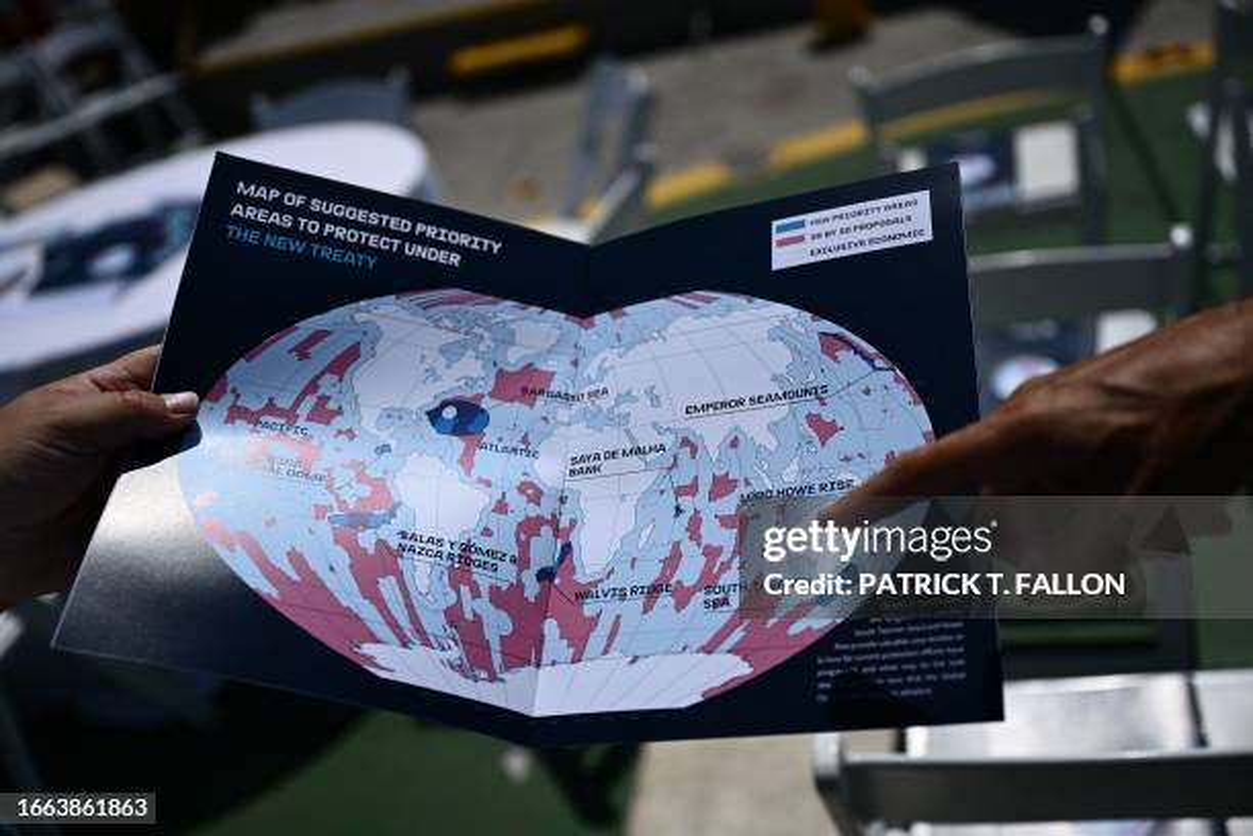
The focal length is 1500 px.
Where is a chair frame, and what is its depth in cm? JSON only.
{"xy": [1004, 80], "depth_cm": 288.3}
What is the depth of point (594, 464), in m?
1.516
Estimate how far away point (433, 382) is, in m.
1.575
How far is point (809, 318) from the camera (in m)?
1.518
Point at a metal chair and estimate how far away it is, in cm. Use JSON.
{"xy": [1106, 304], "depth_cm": 217.4}
